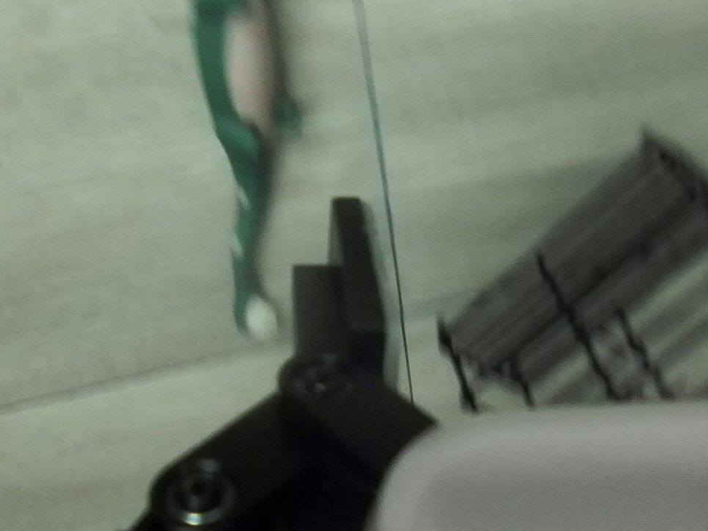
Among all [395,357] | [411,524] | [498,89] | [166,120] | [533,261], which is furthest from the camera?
[395,357]

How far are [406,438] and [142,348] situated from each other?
25.6 centimetres

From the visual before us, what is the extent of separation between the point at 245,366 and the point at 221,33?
0.17 metres

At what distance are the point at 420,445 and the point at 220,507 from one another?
0.089 feet

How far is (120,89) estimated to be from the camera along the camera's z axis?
0.821 ft

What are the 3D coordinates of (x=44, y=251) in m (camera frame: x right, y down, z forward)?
(-0.115, -0.005, 0.286)

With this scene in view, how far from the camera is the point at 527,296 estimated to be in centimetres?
35.4

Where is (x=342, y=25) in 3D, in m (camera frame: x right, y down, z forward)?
(-0.004, -0.078, 0.253)

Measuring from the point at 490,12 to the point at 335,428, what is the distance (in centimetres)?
19.7

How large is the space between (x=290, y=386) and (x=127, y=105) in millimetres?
176

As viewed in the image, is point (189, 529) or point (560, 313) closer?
point (189, 529)

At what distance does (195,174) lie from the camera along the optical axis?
0.911 ft

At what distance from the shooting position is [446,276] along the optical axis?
33.7 cm

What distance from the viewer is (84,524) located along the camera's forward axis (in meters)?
0.40

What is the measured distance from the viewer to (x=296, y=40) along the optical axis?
253mm

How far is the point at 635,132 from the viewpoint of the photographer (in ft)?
1.01

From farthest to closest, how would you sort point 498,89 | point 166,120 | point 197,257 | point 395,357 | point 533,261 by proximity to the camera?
point 395,357, point 533,261, point 197,257, point 498,89, point 166,120

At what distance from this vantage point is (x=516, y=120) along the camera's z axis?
29.3 centimetres

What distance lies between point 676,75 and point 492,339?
13.6cm

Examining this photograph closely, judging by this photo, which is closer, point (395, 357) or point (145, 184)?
point (145, 184)

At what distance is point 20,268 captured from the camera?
0.29m

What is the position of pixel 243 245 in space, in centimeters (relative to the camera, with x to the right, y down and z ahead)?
(-4.2, -0.8, 29.8)

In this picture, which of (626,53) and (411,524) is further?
(626,53)
